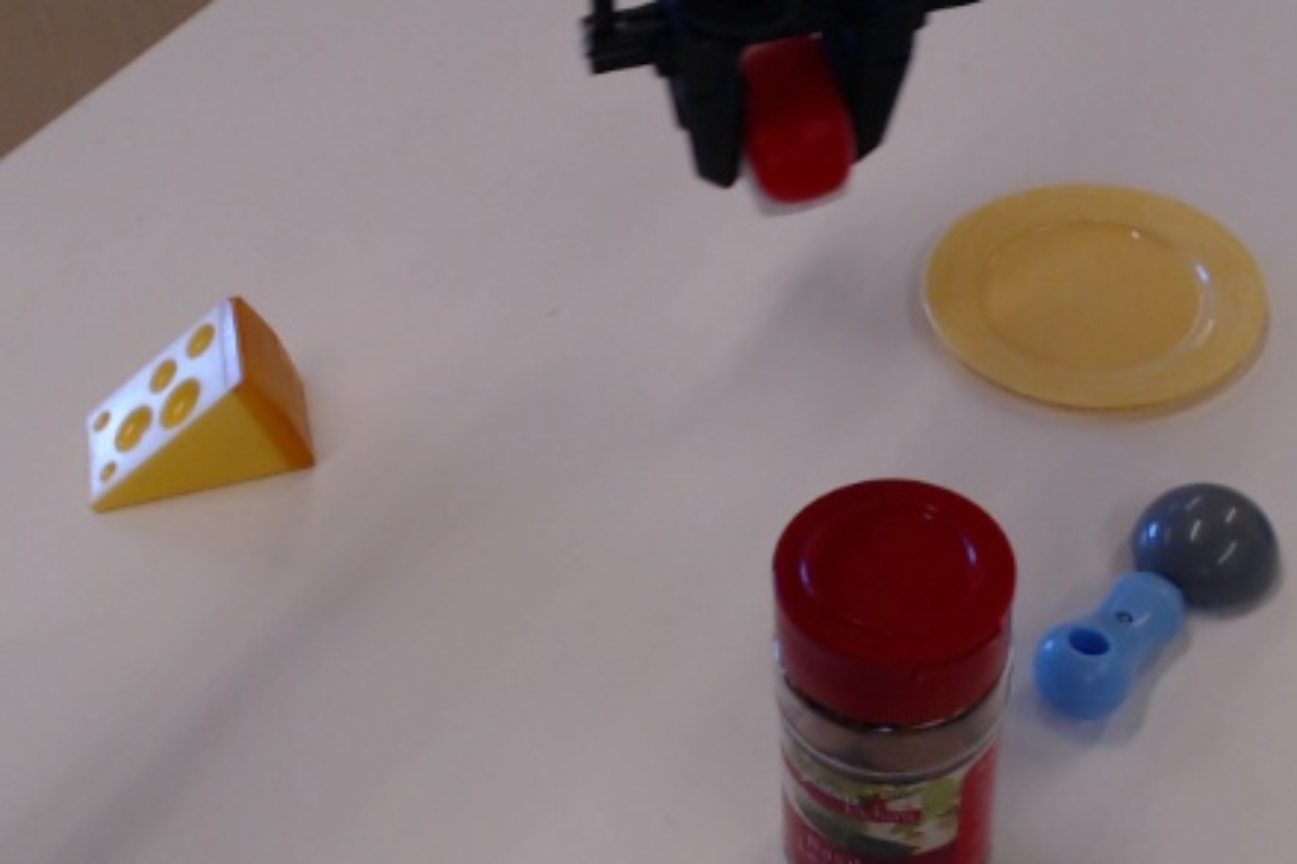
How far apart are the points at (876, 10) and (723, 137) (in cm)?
5.0
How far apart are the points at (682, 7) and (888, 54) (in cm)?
5.5
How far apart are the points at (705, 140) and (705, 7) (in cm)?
3.7
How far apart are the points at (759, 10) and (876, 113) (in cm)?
4.6
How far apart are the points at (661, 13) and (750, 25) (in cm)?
2.2
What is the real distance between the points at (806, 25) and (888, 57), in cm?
2.2
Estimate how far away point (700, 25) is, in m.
0.431
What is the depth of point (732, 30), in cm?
44.1
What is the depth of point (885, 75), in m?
0.456
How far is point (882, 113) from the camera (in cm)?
46.9
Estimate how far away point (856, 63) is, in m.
0.462
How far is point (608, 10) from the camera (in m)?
0.426
